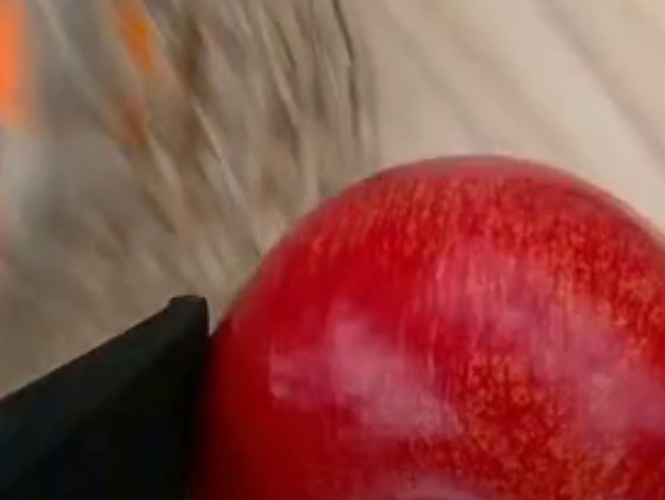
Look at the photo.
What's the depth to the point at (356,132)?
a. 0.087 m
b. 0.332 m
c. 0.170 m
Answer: b
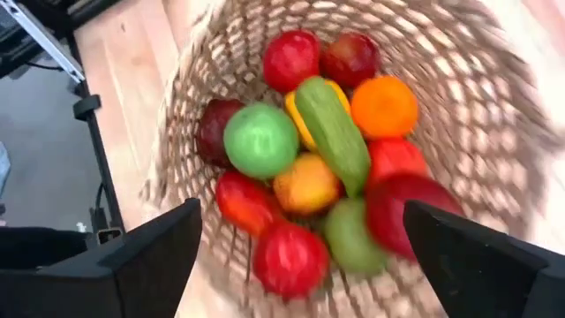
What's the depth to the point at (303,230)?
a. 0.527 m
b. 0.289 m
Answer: b
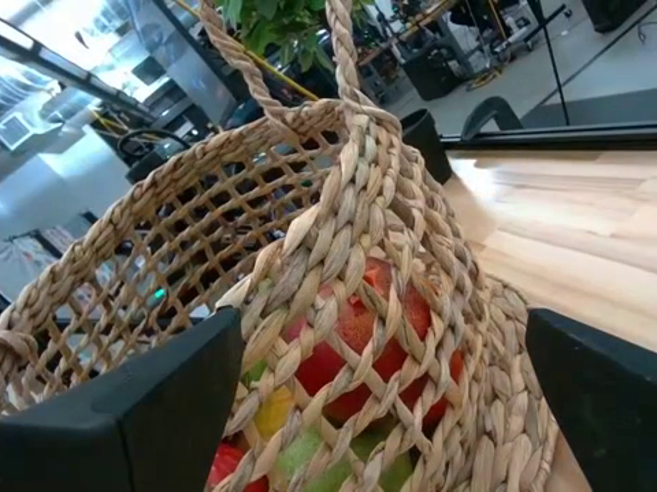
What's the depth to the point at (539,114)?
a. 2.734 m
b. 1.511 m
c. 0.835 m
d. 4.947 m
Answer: a
